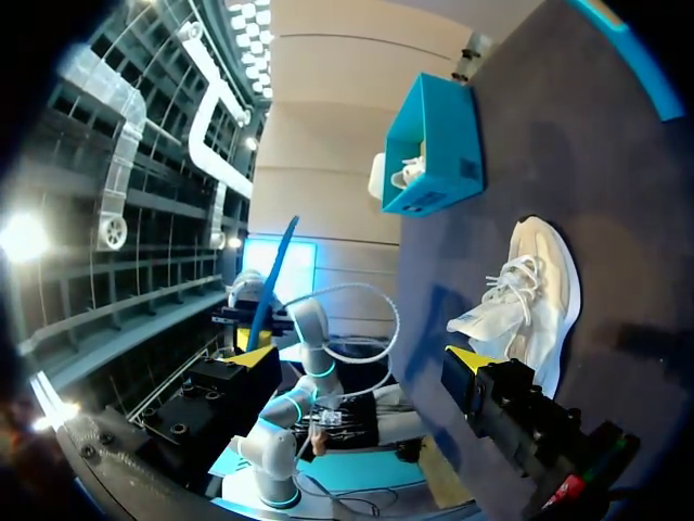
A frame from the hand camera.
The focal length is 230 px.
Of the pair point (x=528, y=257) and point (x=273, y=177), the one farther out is point (x=273, y=177).
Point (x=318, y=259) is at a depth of 2.08 m.
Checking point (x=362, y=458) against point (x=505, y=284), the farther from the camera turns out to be point (x=362, y=458).
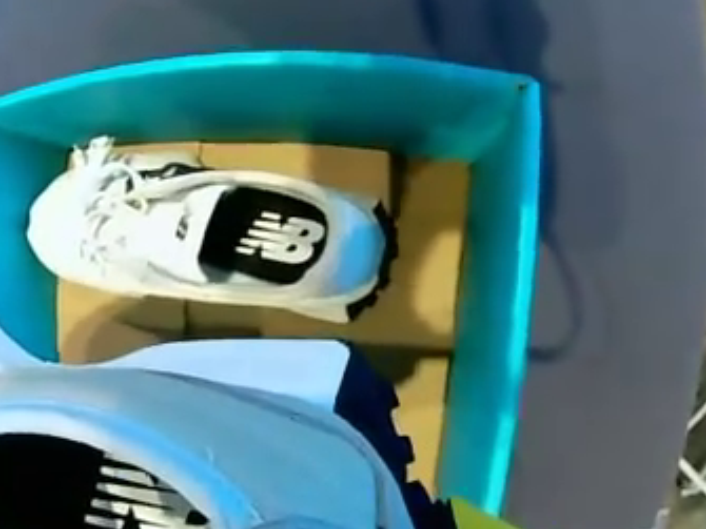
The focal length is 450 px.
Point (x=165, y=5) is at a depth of 0.35 m.
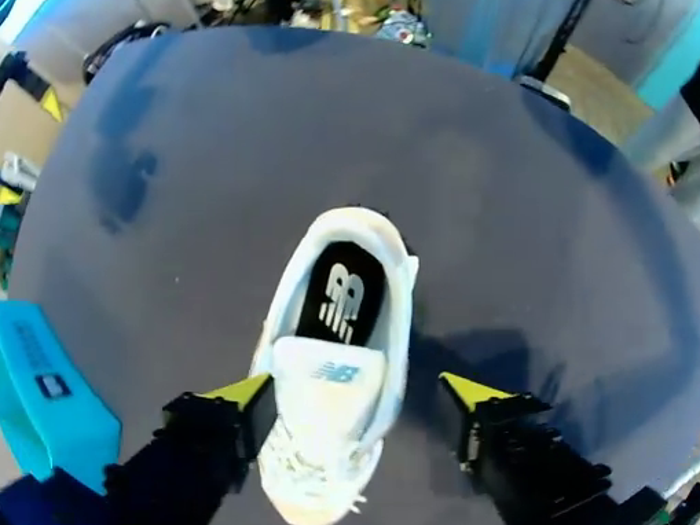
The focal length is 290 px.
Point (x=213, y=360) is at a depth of 0.27 m.
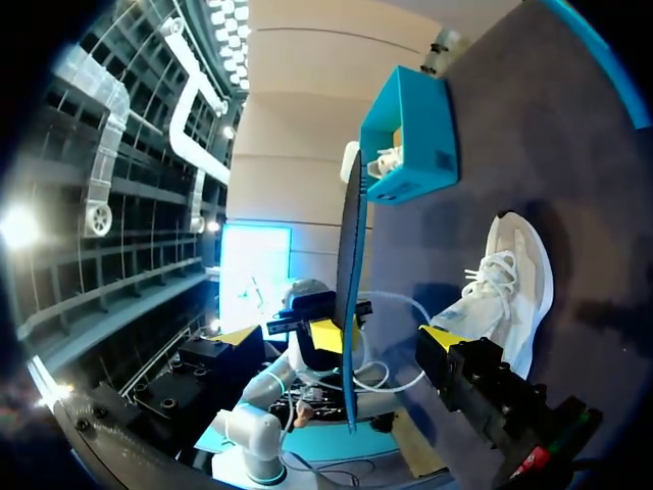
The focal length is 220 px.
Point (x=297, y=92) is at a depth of 1.86 m.
